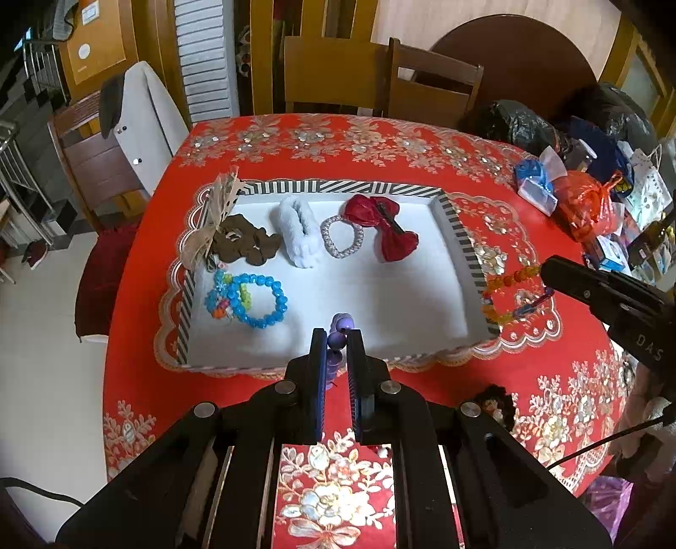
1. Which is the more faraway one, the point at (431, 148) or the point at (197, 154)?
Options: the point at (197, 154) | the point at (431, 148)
the point at (431, 148)
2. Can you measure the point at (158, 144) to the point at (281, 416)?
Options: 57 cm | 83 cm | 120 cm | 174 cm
83 cm
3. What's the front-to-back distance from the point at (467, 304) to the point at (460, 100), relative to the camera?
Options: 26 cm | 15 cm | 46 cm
46 cm
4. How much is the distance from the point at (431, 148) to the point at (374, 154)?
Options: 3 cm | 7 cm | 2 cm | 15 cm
15 cm
